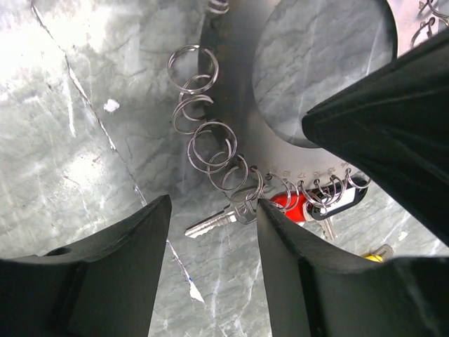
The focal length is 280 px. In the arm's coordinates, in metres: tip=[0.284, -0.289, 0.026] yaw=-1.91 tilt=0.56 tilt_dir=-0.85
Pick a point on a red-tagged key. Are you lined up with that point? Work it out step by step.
Red-tagged key: at (210, 225)
Where the gripper would land: (206, 191)
Offset right in the picture ~ 0.003 m
Offset up in the picture ~ -0.026 m
Picture right, in the arm's axes = (cos(yaw), sin(yaw)) = (cos(-1.91), sin(-1.91)) = (-0.333, -0.943)
Picture up, in the arm's axes = (-sin(yaw), cos(yaw)) = (0.943, -0.333)
Move = offset right * picture right + offset up * picture up = 0.003 * (-0.333, -0.943) + (-0.026) * (0.943, -0.333) = (-0.026, 0.006) m
Goal = tip + move = (0.284, -0.289) + (-0.026, 0.006) = (0.258, -0.283) m
Length of the move = sqrt((-0.026)**2 + 0.006**2) = 0.027 m
Lined up (within 0.02 m)? 0.027 >= 0.02, so no
